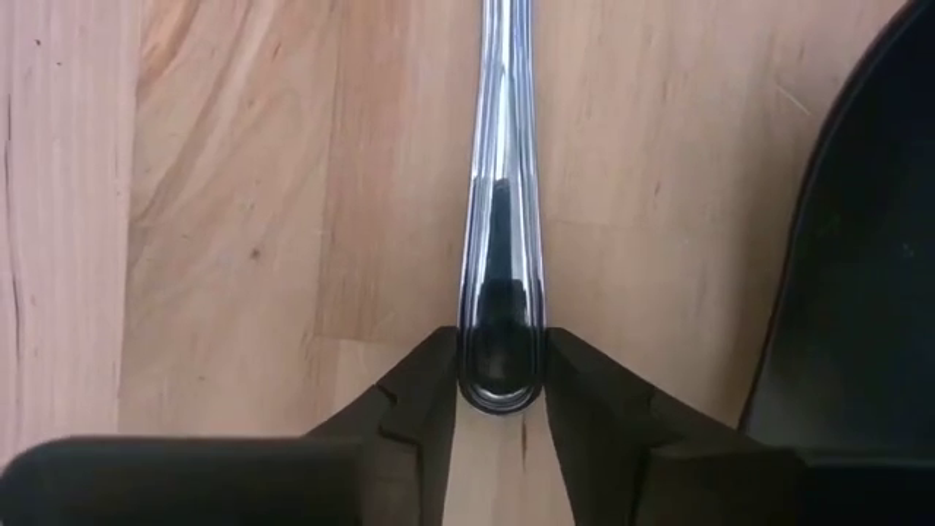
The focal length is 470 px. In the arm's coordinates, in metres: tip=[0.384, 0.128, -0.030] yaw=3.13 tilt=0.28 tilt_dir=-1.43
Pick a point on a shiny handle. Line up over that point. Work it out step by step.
Shiny handle: pixel (501, 351)
Going straight down, the gripper lands at: (509, 345)
Offset right in the image: about -0.002 m
Offset up in the image: about 0.003 m
Image right, in the arm's axes = (cos(yaw), sin(yaw)) = (cos(3.13), sin(3.13)) = (-1.000, 0.012)
Image up, in the arm's axes = (-sin(yaw), cos(yaw)) = (-0.012, -1.000)
Move = offset right * image right + offset up * image up = -0.002 * (-1.000, 0.012) + 0.003 * (-0.012, -1.000) = (0.002, -0.003) m
New position = tip + move = (0.384, 0.128) + (0.002, -0.003) = (0.386, 0.125) m
Length of the move = sqrt(0.002^2 + (-0.003)^2) = 0.004 m
Lined up already (within 0.02 m)? 0.004 < 0.02, so yes
